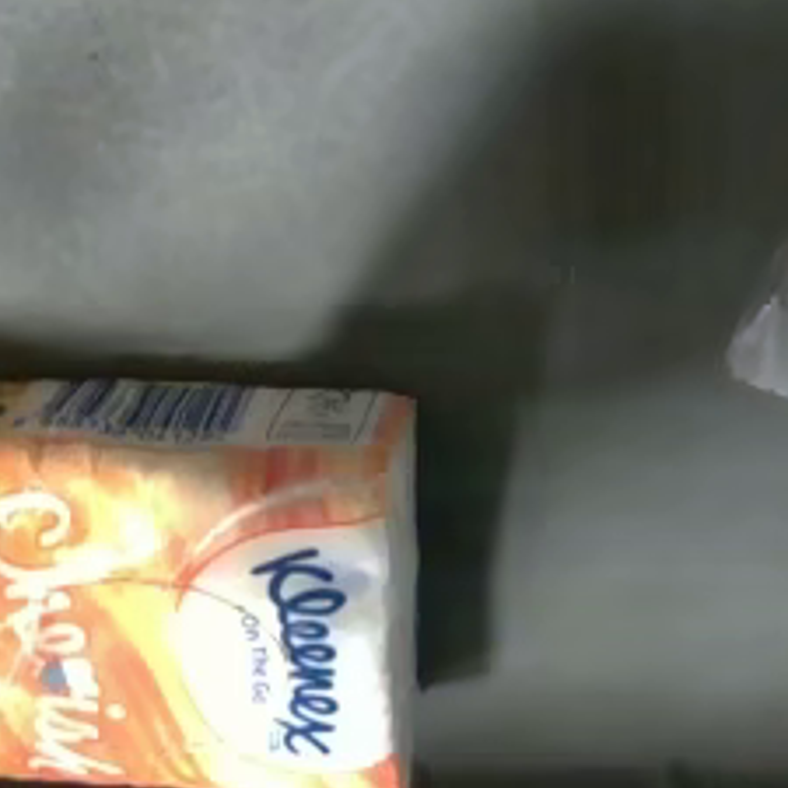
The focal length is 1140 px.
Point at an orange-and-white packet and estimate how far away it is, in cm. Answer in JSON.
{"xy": [117, 551], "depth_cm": 13.3}
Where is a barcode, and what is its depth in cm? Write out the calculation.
Position in the image: (124, 411)
Edge pixels: (43, 411), (243, 411)
Span in the image = 243 − 43 = 200 px
Physical span ≈ 2.5 cm
Depth = focal length × physical span / span in the image = 1140 × 2.5 / 200 = 14.2 cm
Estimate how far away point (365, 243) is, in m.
0.134
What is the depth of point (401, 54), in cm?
12.2
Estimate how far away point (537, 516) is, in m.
0.150
